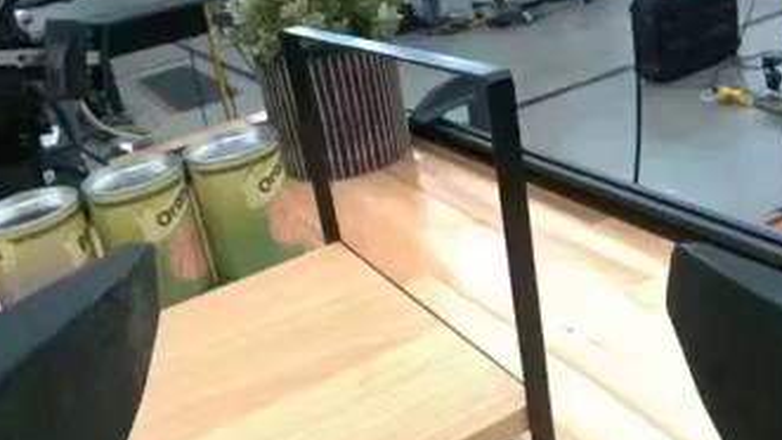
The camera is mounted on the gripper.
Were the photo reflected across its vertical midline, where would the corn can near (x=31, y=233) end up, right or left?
Right.
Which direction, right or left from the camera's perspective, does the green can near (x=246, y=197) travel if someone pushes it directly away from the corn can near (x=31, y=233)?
Right.
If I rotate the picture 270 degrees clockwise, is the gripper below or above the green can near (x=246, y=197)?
Above.
